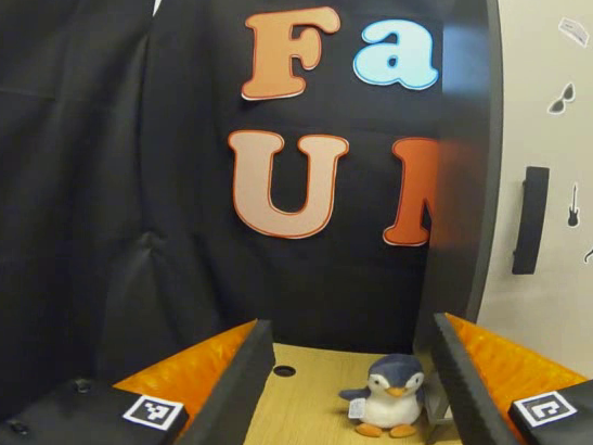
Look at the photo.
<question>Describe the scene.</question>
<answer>A gripper with orange and black fingers reaches towards a light wooden surface where a plush toy sits. Behind it hangs a dark cloth with large letters on it, including an F, an a and a U. On the right is a dark-edged pale panel with a black handle and some small stickers.</answer>
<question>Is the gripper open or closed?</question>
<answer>Open</answer>
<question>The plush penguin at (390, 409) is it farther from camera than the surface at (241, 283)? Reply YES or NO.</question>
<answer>NO</answer>
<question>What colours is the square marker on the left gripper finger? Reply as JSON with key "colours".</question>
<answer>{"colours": ["black", "white"]}</answer>
